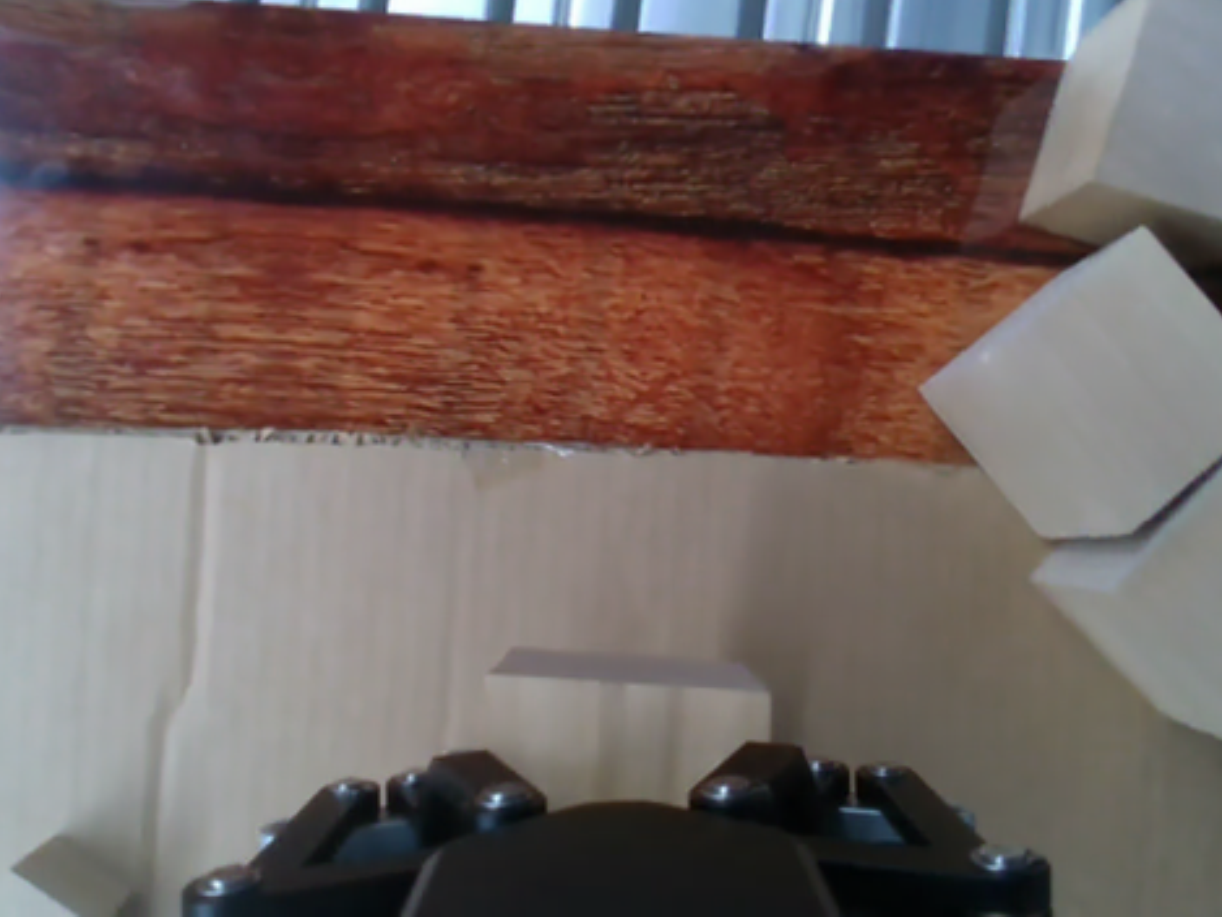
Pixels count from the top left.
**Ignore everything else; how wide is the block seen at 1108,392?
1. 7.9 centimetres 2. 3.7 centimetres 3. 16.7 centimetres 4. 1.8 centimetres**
1

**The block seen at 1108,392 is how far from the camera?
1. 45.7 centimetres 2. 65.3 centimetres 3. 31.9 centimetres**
3

